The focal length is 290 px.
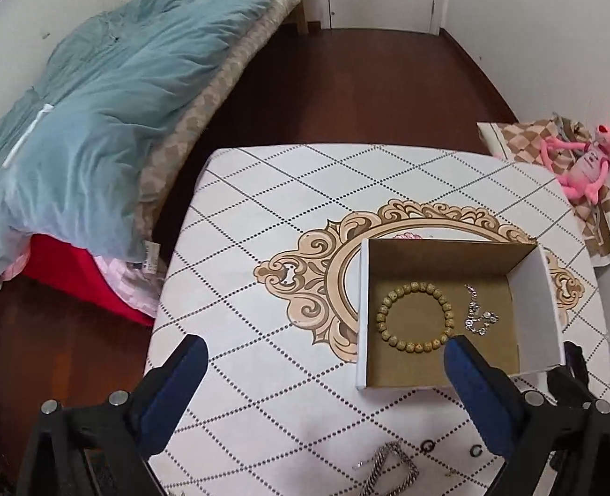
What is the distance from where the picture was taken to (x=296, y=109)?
1194mm

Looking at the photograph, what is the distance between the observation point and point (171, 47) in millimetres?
467

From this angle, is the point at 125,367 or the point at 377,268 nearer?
the point at 377,268

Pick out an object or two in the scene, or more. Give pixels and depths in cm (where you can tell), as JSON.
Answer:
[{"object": "open cardboard box", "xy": [535, 310], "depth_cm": 20.7}, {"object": "blue quilt", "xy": [88, 122]}, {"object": "beaded bracelet", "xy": [414, 317]}, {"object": "table", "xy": [247, 225], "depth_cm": 34.6}, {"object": "thick silver chain bracelet", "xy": [388, 481]}]

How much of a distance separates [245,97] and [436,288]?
54.41 inches

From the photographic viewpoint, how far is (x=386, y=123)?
1.096 meters

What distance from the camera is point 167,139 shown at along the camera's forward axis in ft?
1.537

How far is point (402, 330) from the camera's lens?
0.260 metres

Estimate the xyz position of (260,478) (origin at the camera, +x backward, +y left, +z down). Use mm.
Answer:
(-205, 47, 216)

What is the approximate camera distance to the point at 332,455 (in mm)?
211

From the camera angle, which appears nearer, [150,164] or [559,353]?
[559,353]

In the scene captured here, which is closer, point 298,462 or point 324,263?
point 298,462

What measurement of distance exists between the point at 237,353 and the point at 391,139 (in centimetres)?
102.4

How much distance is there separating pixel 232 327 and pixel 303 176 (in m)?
0.212

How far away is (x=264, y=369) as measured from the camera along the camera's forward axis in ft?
0.854

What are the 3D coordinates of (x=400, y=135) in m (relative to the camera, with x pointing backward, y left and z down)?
(-1.050, -0.377, -0.456)

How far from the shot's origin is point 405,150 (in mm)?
380

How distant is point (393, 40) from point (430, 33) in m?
0.443
